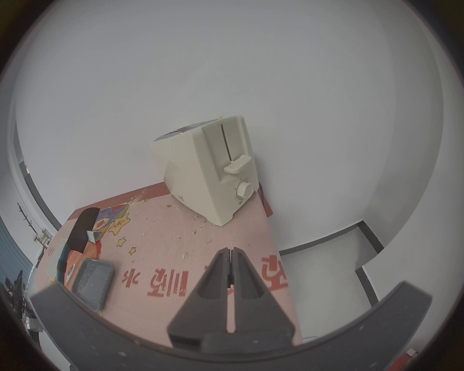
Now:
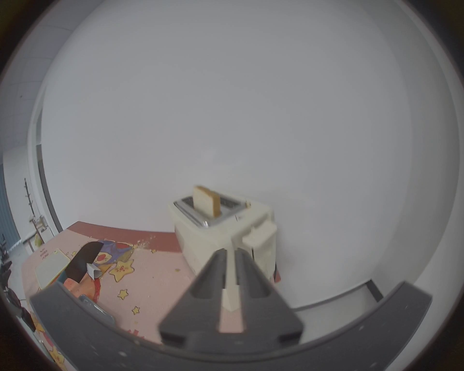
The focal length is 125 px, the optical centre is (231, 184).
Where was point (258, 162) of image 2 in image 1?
[230, 93]
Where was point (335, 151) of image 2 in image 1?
[306, 79]
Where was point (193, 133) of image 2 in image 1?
[164, 78]
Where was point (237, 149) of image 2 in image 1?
[208, 84]
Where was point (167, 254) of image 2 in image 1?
[158, 198]
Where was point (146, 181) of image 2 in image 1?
[128, 137]
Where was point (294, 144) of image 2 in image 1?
[262, 73]
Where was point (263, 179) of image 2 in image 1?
[237, 109]
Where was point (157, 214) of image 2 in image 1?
[144, 166]
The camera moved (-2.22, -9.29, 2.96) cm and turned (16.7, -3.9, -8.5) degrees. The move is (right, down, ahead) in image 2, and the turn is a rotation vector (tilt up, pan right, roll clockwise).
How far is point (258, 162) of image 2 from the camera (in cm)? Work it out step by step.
In image 1: (230, 93)
Lens distortion: too large to triangulate
Estimated depth ≈ 32.5 cm
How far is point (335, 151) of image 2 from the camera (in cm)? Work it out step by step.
In image 1: (306, 79)
Lens distortion: too large to triangulate
Estimated depth ≈ 29.5 cm
